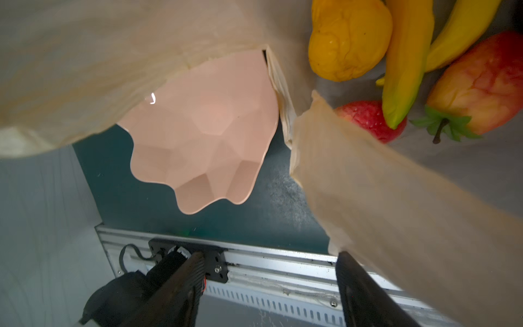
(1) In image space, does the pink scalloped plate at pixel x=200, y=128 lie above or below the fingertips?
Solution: Above.
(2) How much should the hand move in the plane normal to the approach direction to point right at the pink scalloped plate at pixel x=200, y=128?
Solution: Left by 0.100 meters, up by 0.001 meters.
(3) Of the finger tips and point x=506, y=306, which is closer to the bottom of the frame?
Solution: Point x=506, y=306.
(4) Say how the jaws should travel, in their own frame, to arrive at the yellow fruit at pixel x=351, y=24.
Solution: Right by 0.066 meters, up by 0.111 meters, forward by 0.107 meters.
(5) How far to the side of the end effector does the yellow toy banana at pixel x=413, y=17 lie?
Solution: Right by 0.114 meters.
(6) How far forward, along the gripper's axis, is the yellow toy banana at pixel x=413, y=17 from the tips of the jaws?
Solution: Roughly 0.111 meters.
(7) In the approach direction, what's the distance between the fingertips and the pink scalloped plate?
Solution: Roughly 0.207 meters.
